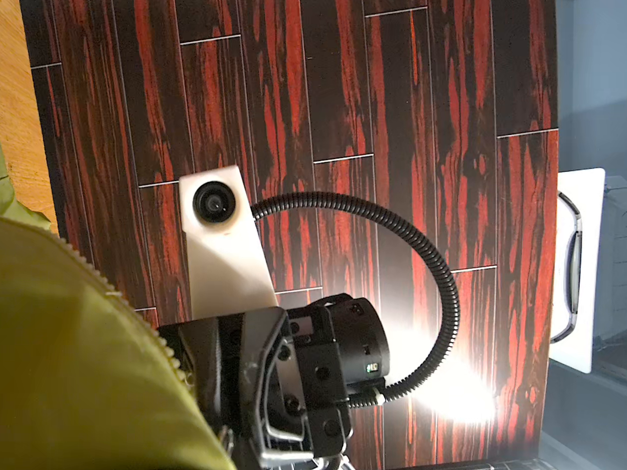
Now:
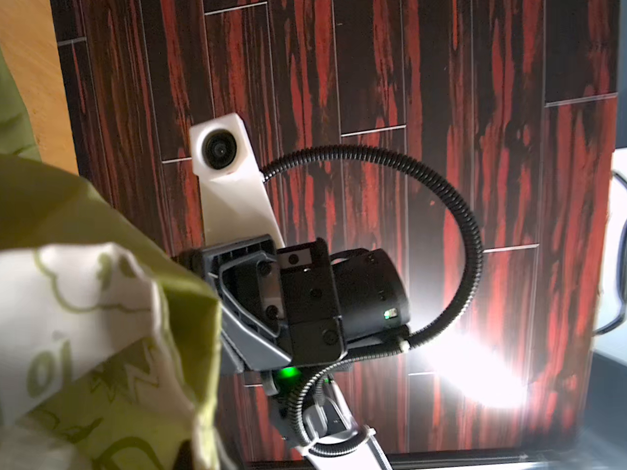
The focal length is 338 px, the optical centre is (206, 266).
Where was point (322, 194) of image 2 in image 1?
[297, 219]
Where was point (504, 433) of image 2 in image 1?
[473, 446]
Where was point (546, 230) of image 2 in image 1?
[503, 252]
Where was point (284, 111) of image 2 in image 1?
[258, 139]
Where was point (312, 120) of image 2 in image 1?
[286, 148]
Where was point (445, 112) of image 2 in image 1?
[408, 142]
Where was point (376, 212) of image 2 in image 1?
[348, 236]
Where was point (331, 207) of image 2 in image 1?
[305, 231]
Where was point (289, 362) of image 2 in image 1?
moved
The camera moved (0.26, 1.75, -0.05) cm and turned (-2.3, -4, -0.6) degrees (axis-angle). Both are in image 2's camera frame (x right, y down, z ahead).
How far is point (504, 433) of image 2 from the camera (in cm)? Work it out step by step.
Same point in image 1: (473, 446)
Lens distortion: small, but non-square pixels can throw off triangulation
Estimated depth ≈ 70.8 cm
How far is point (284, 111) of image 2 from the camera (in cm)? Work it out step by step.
Same point in image 1: (258, 139)
Lens distortion: small, but non-square pixels can throw off triangulation
Estimated depth ≈ 61.9 cm
